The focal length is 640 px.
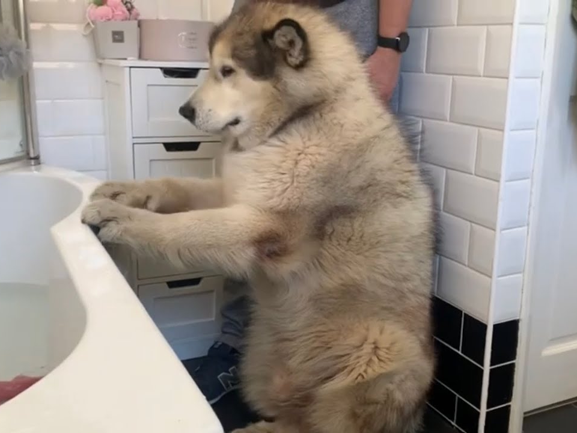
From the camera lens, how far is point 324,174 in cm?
141

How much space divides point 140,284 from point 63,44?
0.90 metres

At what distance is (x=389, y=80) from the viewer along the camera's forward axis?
171 centimetres

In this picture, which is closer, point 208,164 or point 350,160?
point 350,160

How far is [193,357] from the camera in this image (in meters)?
2.22

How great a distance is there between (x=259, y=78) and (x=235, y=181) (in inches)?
9.5

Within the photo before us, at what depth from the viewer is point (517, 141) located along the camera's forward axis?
1.57 metres

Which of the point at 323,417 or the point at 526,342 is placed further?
the point at 526,342

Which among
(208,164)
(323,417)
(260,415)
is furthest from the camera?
(208,164)

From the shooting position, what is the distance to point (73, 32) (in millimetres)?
2275

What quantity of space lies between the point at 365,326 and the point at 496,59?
2.35 ft

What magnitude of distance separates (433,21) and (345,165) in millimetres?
599

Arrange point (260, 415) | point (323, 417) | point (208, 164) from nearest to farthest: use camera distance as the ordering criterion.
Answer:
point (323, 417) → point (260, 415) → point (208, 164)

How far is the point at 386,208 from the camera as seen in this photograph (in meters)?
1.47

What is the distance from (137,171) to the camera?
207 cm

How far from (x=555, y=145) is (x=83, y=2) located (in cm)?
164

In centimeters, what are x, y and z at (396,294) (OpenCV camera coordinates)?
(25, 18, 148)

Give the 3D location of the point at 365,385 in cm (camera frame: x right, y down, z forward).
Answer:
(17, 37, 139)

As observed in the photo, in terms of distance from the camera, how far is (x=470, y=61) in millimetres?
1629

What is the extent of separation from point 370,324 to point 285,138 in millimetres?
461

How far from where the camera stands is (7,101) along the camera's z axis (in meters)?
2.13

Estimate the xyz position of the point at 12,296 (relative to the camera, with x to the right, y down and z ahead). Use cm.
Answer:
(-81, 24, 191)
